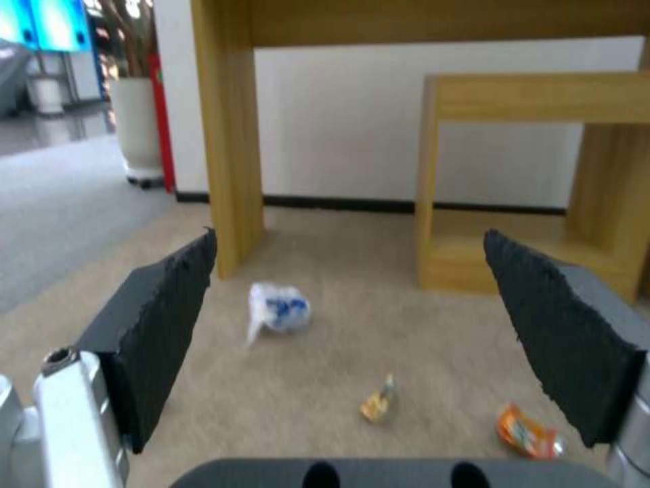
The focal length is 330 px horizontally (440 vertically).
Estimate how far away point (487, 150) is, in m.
1.427
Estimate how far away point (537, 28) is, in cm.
104.3
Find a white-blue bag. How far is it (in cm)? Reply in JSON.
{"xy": [278, 309], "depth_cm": 83.3}
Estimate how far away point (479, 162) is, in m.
1.445
